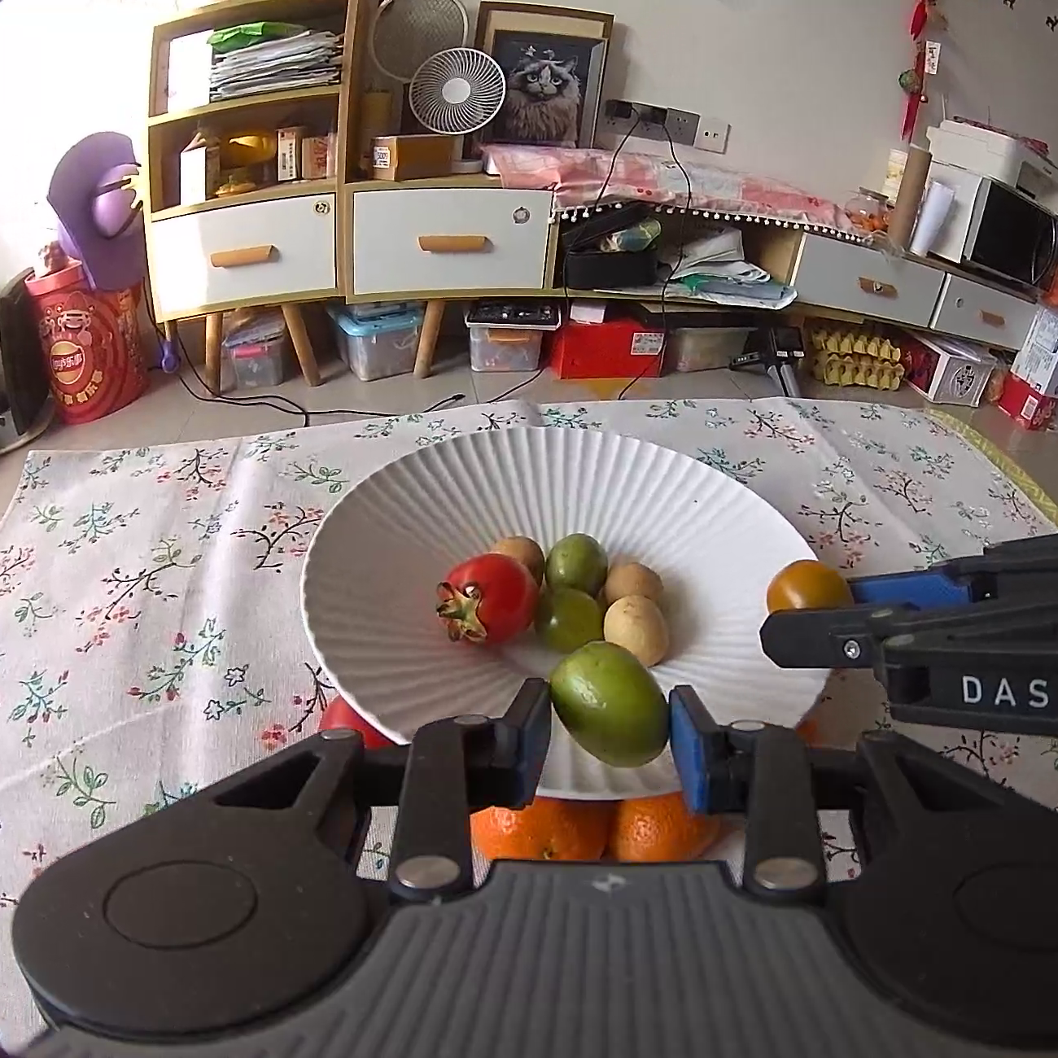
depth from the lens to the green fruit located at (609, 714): 14.2 cm
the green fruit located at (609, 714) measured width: 2.5 cm
